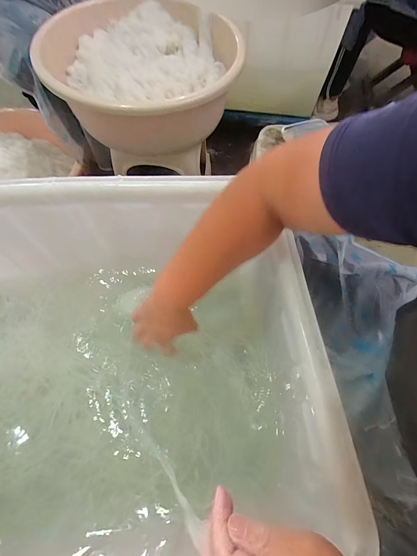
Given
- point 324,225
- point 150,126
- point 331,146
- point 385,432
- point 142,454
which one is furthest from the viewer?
point 150,126

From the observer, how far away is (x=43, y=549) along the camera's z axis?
406 mm

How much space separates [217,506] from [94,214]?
444 millimetres

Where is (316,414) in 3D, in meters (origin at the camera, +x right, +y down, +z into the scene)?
(0.121, 0.153, 0.316)

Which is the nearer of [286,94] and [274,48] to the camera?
[274,48]

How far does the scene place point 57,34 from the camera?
2.468 feet

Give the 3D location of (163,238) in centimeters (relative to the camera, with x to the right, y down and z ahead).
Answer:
(-8.3, -7.4, 56.7)

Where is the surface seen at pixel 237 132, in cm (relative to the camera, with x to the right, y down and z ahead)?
(10.9, -52.6, 108.4)

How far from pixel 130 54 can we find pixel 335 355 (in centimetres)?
83.2

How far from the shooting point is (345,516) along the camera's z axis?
0.263m

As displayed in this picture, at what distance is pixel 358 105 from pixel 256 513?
1.946 m

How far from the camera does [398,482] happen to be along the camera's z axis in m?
0.322

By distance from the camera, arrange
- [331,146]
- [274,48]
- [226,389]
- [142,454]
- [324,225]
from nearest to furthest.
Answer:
1. [331,146]
2. [324,225]
3. [142,454]
4. [226,389]
5. [274,48]

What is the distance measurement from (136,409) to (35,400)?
19.0cm

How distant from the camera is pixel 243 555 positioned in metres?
0.203

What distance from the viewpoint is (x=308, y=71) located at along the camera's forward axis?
981mm

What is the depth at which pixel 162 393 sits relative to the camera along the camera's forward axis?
1.753ft

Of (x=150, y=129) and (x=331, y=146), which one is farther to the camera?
(x=150, y=129)

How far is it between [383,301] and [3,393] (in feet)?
2.150

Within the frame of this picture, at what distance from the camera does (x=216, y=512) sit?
8.61 inches

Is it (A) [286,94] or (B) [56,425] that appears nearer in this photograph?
(B) [56,425]

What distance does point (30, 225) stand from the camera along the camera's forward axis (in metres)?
0.514

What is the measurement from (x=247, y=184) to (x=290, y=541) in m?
0.304
